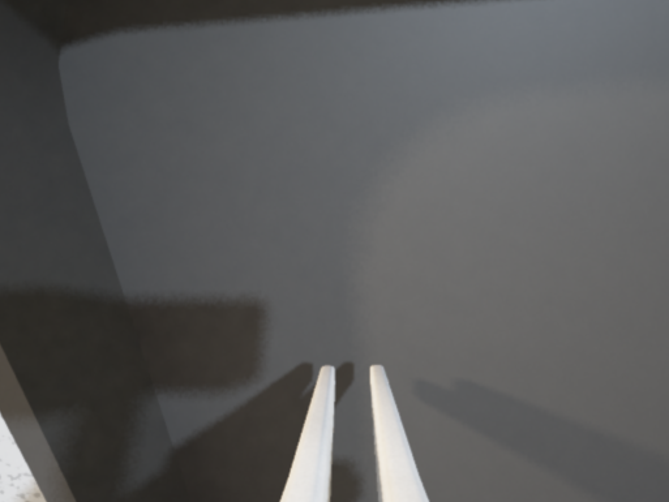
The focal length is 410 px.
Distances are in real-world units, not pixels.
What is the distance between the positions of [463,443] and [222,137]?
0.448 ft

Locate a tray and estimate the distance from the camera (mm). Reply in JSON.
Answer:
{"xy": [357, 228], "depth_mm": 123}

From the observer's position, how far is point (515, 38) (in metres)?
0.104

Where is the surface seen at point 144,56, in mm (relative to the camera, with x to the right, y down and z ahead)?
(-49, -50, 110)

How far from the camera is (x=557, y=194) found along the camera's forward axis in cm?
11.6

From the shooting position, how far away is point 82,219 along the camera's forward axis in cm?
11.8

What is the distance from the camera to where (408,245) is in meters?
0.124

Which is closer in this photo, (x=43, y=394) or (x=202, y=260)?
(x=43, y=394)

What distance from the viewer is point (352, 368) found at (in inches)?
5.51

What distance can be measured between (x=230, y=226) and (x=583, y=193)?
0.104 metres

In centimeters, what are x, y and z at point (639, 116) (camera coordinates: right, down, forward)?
(8.2, -3.6, 10.8)

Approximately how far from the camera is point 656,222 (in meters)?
0.118

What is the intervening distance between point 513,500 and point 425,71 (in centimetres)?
16.6

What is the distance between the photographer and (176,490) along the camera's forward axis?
15.5 centimetres

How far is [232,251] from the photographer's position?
12.7 cm

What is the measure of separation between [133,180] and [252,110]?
0.041 meters
